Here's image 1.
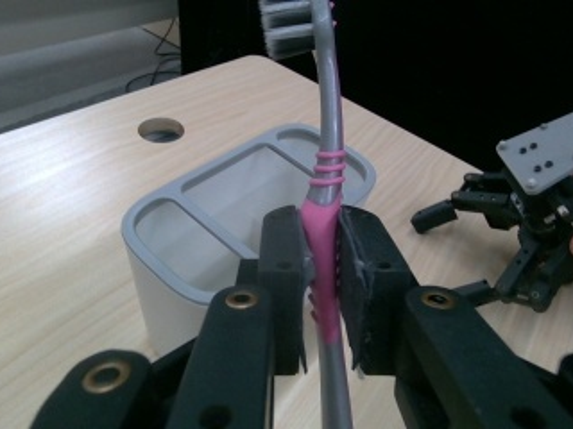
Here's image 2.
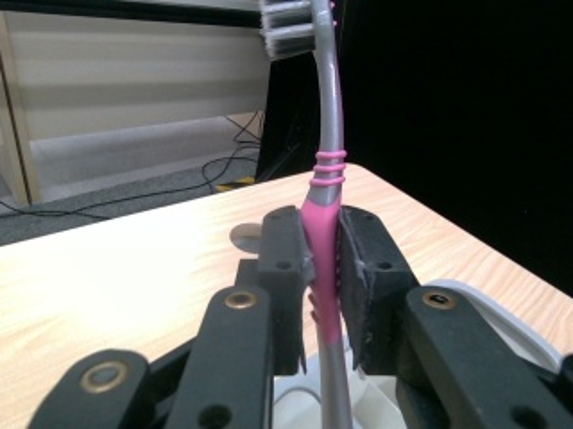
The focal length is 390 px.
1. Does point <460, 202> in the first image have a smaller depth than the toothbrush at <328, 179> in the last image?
No.
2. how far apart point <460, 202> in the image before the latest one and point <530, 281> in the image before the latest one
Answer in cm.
10
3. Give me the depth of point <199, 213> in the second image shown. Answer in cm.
41
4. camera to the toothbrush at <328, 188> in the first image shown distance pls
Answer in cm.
9
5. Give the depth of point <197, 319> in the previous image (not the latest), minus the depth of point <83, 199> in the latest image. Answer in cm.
-134
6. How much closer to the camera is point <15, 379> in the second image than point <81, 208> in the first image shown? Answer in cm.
10
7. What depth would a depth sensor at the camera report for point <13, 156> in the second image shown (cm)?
126
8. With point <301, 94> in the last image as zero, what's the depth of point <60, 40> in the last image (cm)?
-28
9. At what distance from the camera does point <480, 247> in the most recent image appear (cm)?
46
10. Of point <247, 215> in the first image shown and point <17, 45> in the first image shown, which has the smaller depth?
point <247, 215> in the first image shown
